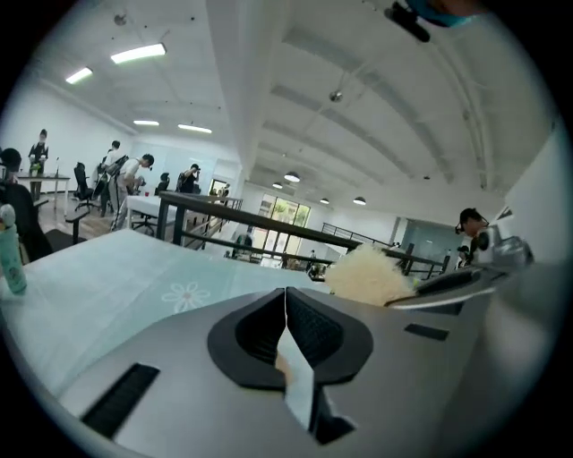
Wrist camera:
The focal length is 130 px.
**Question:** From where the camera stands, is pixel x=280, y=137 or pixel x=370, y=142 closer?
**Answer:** Pixel x=370, y=142

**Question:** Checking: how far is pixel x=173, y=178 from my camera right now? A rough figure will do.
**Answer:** 4.1m

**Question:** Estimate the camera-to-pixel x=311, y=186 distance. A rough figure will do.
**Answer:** 6.6m

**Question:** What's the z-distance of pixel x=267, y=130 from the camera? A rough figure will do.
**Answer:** 4.0m

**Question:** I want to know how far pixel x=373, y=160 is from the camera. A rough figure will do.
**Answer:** 3.9m

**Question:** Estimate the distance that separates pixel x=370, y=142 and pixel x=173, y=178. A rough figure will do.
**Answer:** 6.7m

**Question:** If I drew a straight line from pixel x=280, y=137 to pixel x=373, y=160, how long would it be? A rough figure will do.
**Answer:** 3.3m

